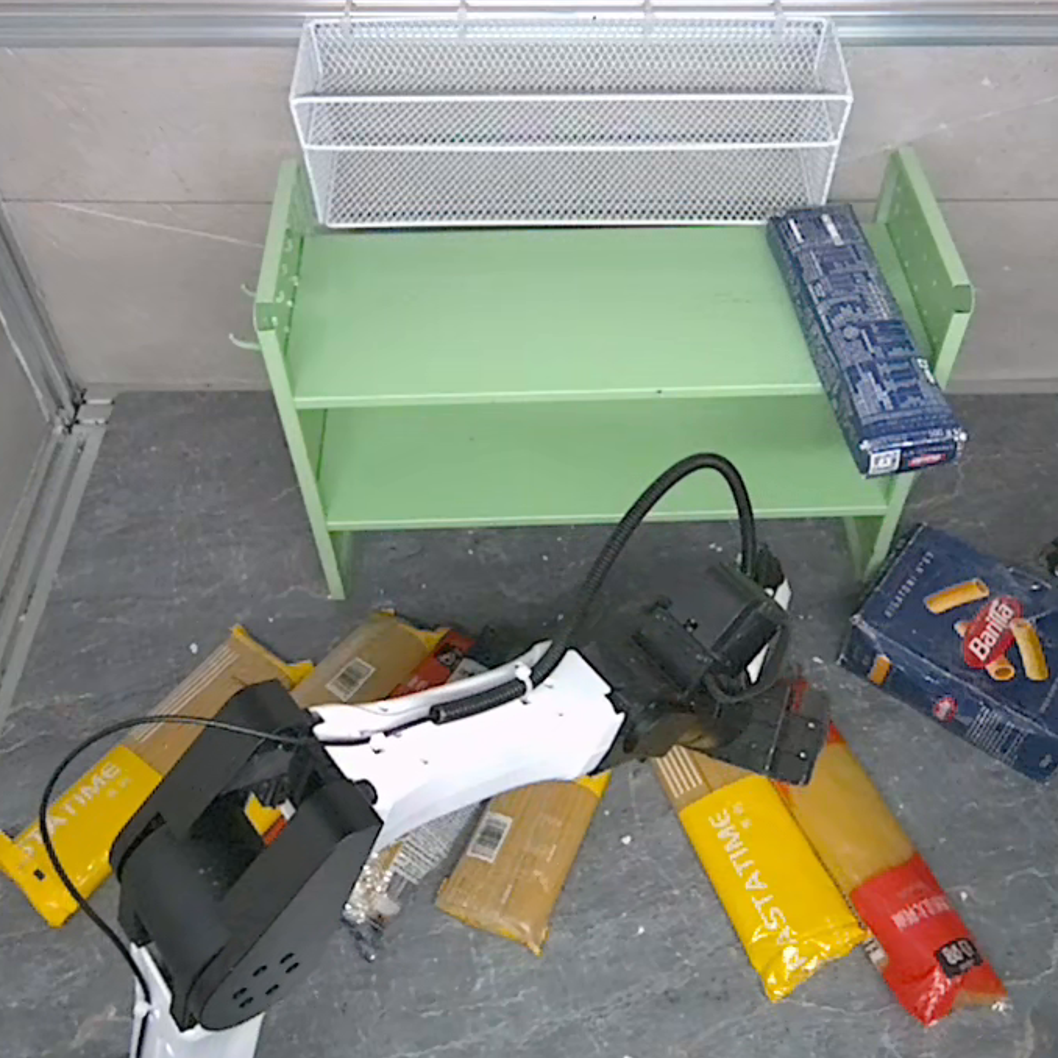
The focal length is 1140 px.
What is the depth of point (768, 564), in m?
0.81
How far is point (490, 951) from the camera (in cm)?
86.1
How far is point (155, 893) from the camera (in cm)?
49.9
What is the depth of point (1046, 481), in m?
1.16
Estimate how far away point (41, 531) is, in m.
1.15
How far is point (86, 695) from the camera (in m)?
1.00
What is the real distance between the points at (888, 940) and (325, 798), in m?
0.53
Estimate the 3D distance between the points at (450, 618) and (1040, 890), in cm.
54.0
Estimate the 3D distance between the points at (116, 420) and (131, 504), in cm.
13.0
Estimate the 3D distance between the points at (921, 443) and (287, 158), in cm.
52.9
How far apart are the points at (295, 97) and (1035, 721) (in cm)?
75.5
